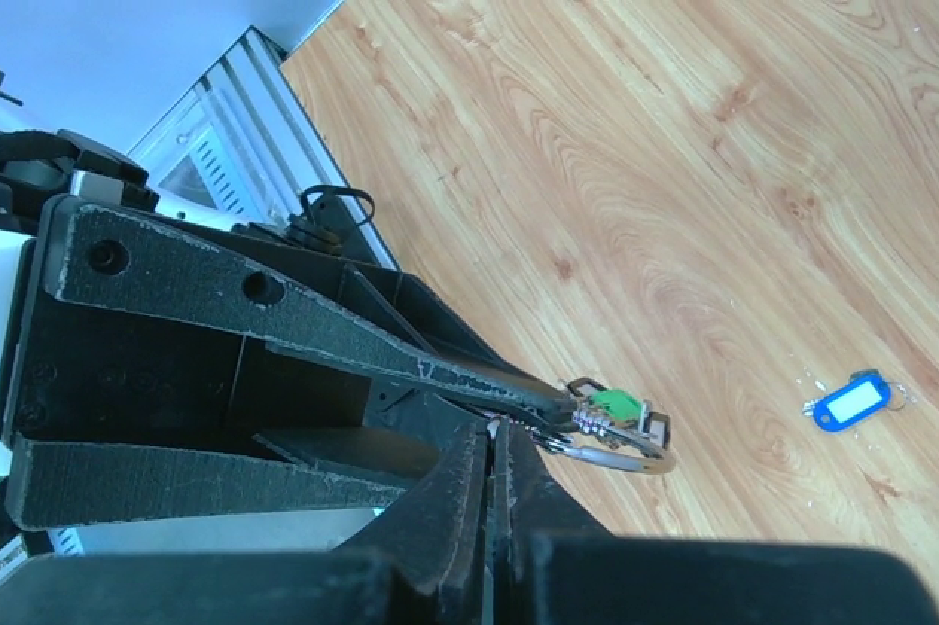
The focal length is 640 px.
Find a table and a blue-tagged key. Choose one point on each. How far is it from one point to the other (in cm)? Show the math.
Table: pixel (758, 179), depth ~ 44.8 cm
Blue-tagged key: pixel (853, 402), depth ~ 41.2 cm
Difference in the image plane ~ 16.1 cm
Depth difference = 44.8 - 41.2 = 3.6 cm
Total distance = sqrt(difference in the image plane**2 + depth difference**2) = sqrt(16.1**2 + 3.6**2) = 16.5 cm
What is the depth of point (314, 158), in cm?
59.5
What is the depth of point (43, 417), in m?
0.140
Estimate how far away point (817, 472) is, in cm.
42.1
